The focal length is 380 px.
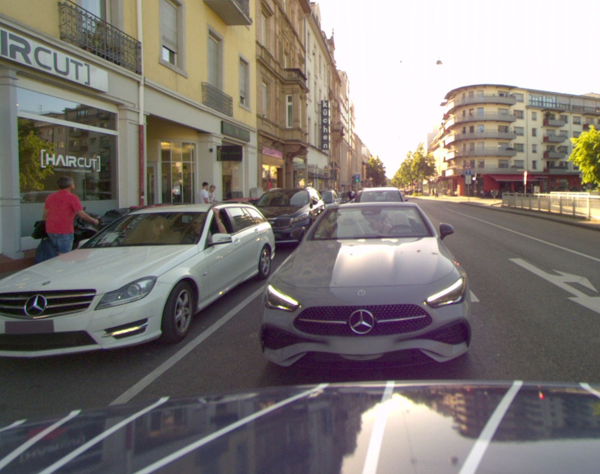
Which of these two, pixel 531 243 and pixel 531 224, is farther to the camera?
pixel 531 224

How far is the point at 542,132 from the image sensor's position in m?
55.6

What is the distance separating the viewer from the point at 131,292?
13.8 ft

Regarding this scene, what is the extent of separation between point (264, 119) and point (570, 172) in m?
60.7

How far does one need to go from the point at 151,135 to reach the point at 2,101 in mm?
6879

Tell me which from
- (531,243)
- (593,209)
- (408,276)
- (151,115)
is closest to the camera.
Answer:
(408,276)

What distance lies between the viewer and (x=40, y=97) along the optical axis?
8717 millimetres

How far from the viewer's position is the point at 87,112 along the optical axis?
9.81 meters

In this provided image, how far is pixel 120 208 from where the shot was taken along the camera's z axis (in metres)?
11.0

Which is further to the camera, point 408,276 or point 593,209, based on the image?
point 593,209

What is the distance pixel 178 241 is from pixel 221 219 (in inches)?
47.9

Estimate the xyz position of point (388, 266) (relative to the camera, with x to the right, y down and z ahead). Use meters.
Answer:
(0.85, 0.29, 3.53)

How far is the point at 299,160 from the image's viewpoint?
92.4 feet

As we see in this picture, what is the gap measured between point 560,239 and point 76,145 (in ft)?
49.4

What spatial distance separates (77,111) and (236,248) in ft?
24.8

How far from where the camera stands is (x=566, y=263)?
23.4 feet

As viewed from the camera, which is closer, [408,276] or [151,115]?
[408,276]

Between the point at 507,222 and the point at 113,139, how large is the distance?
1535cm

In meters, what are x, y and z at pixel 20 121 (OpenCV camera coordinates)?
(-5.08, -2.25, 8.41)

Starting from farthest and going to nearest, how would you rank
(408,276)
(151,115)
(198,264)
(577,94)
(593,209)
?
(577,94)
(593,209)
(151,115)
(198,264)
(408,276)

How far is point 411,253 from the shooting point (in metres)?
4.10

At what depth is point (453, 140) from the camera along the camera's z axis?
57862mm

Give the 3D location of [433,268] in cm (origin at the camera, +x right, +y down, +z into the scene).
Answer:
(132, 32, 356)
